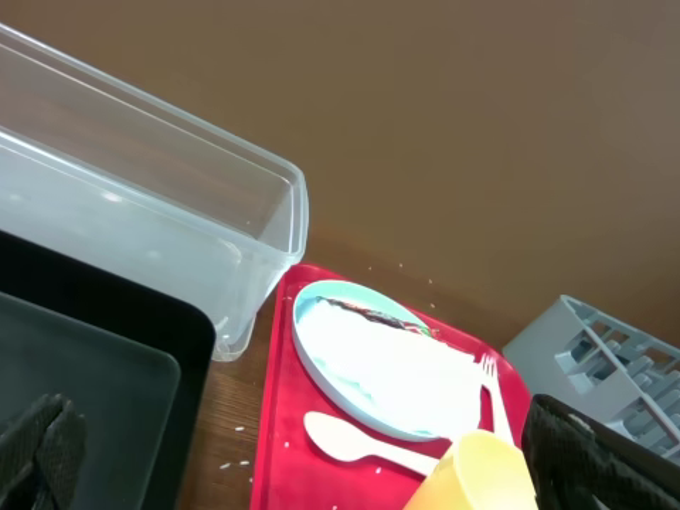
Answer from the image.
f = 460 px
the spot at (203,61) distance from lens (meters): 0.517
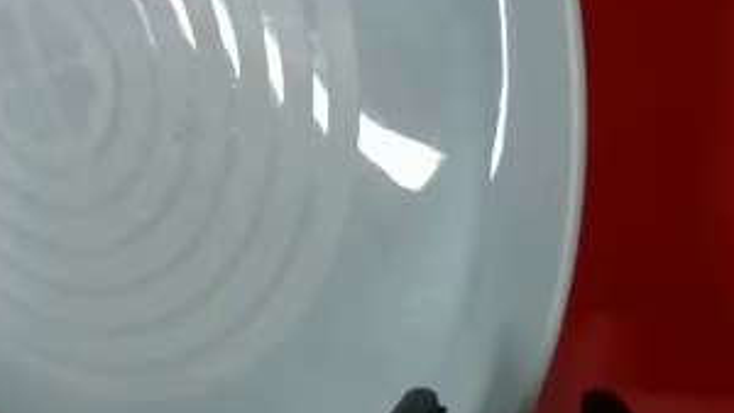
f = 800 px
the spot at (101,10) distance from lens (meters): 0.122
